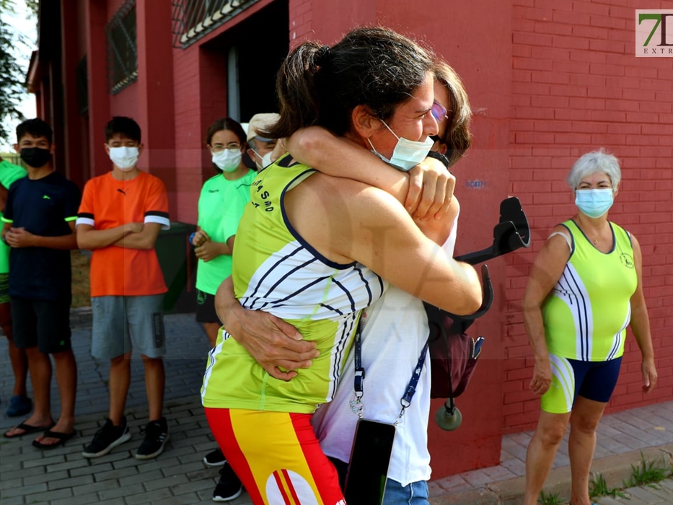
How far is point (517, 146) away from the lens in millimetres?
4391

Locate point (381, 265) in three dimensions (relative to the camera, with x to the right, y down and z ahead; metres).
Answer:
(0.11, 0.03, 1.64)

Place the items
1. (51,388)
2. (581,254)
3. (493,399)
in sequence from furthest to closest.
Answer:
(51,388) → (493,399) → (581,254)

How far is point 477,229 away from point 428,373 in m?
2.13

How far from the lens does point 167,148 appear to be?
8.08m

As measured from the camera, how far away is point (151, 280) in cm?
443

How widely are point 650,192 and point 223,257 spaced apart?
10.3ft

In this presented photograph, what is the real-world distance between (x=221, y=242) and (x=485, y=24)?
206 cm

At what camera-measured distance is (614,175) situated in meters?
3.56

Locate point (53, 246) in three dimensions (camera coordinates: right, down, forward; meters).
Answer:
(-1.89, -0.04, 4.58)

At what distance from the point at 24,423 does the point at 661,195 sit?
4.92m

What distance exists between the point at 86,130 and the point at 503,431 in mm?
13882

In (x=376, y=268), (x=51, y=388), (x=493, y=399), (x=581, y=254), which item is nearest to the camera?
(x=376, y=268)

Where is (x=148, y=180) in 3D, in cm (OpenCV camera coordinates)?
(-125, -48, 454)

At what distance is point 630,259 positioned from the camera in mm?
3553

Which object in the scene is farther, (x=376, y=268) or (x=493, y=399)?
(x=493, y=399)

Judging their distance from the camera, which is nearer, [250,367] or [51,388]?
[250,367]

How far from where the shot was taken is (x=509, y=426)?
4637mm

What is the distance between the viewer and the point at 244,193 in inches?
171

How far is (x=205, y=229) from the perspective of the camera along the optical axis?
446 cm

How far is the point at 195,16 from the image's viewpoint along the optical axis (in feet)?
24.1

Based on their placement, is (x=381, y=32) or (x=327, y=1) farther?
(x=327, y=1)

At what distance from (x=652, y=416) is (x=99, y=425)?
13.4 ft
